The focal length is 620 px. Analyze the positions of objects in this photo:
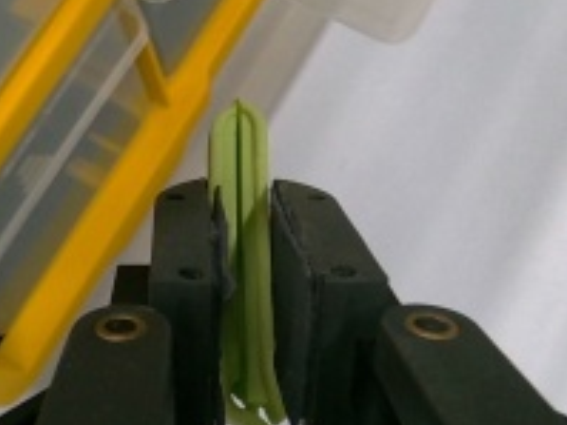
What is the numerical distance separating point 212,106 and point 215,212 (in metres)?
0.18

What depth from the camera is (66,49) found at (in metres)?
0.16

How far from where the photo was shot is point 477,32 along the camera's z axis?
0.29 metres

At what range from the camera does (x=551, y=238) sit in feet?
0.87

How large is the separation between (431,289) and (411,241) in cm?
2.1

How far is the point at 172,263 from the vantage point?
0.280 feet

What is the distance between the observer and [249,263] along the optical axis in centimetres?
10.8

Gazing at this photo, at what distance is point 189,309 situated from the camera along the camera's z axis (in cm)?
8.2

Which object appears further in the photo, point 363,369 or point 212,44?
point 212,44

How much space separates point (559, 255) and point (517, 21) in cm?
10.8

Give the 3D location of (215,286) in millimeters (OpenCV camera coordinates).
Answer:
(-9, 10, 83)

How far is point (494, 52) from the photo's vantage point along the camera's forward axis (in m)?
0.29

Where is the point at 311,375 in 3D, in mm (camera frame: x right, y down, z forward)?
(4, 22, 85)

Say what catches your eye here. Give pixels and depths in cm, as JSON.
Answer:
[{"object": "thin green clip", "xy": [246, 266], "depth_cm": 10.8}]

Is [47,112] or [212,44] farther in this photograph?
[212,44]

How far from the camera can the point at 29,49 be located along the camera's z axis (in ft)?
0.51

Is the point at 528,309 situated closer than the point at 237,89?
Yes

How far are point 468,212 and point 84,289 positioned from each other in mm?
160
